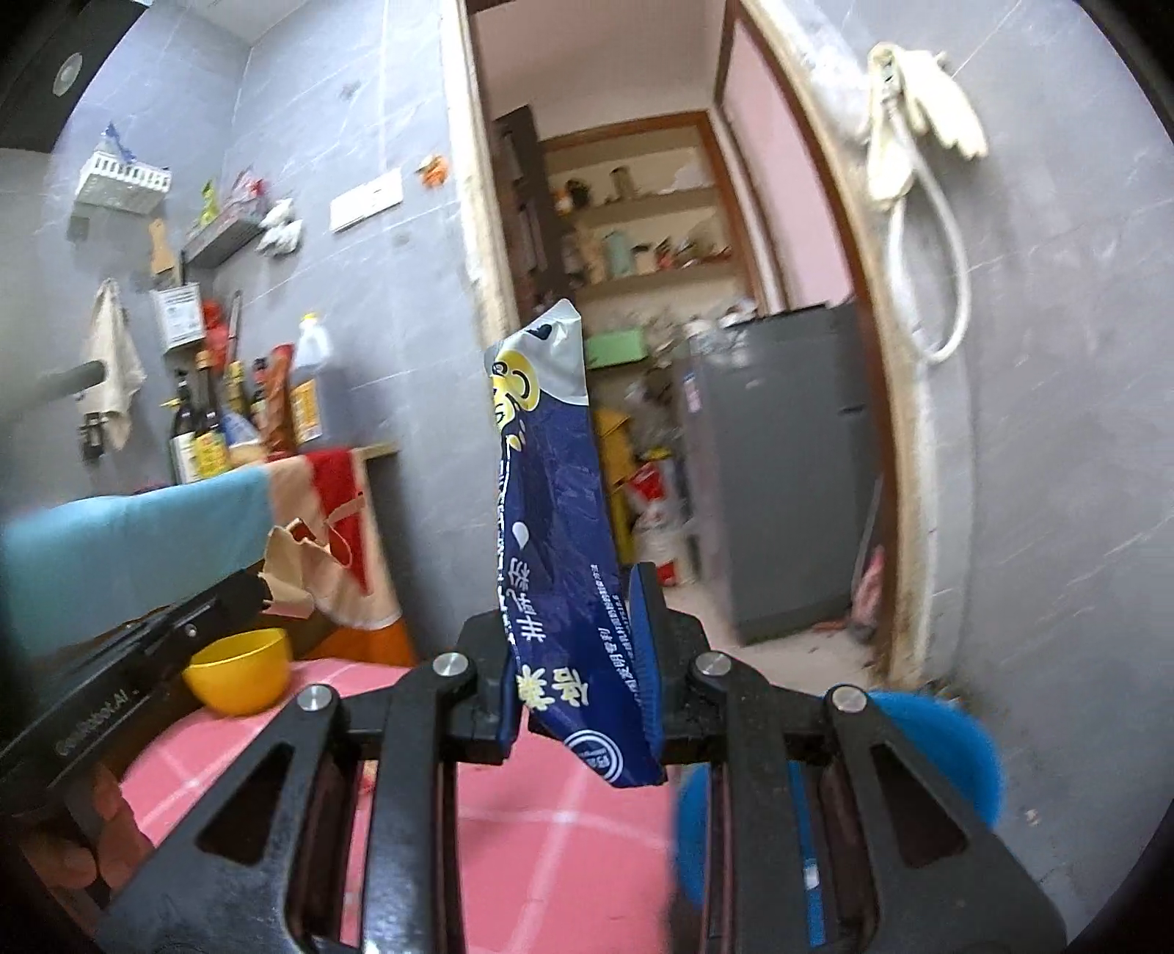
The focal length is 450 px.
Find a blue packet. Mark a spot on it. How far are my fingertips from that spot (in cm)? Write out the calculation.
Where the fingertips would meet: pixel (582, 591), depth ≈ 12.9 cm
Blue packet: pixel (588, 680), depth ≈ 7.9 cm
Forward = object depth − fingertip depth = 7.9 − 12.9 = -5.0 cm
Right of the fingertips ≈ 0.1 cm
Down from the fingertips ≈ 0.4 cm
Distance = √(forward² + right² + down²) = √((-5.0)² + 0.1² + 0.4²) = 5.0 cm
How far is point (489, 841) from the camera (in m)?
0.195
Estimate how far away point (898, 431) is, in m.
0.680
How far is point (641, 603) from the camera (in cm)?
9.6
